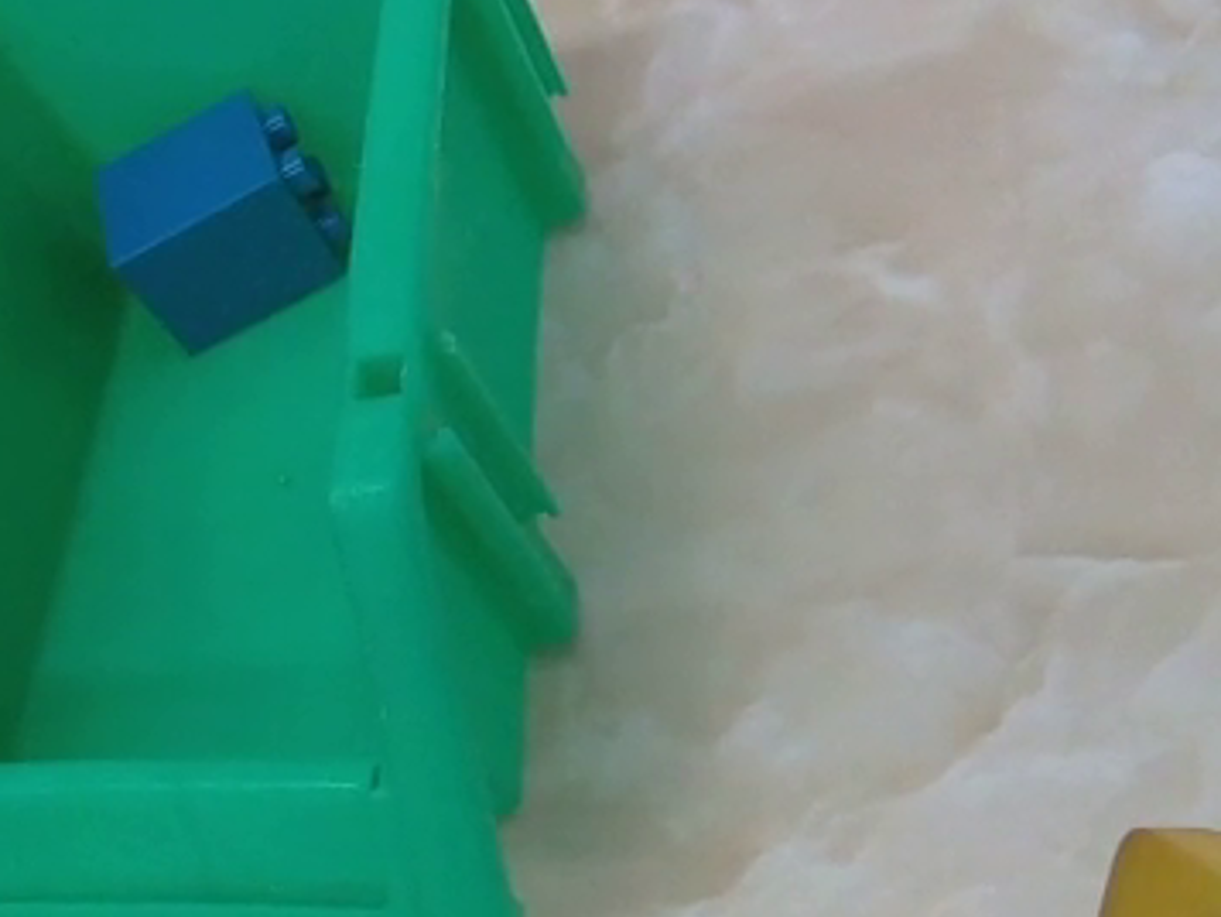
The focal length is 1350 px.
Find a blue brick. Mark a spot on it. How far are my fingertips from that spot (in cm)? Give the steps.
Where the fingertips would meet: pixel (444, 899), depth ≈ 9.3 cm
Blue brick: pixel (220, 217), depth ≈ 26.6 cm
Ahead = object depth - fingertip depth = 26.6 - 9.3 = 17.3 cm
Right of the fingertips ≈ -4.3 cm
Down from the fingertips ≈ -7.0 cm
Distance = sqrt(ahead^2 + right^2 + down^2) = sqrt(17.3^2 + (-4.3)^2 + (-7.0)^2) = 19.2 cm
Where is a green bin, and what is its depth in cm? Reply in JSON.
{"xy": [436, 412], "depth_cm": 17.1}
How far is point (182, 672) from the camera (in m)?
0.247
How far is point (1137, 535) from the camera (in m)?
0.197
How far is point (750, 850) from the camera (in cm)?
19.5
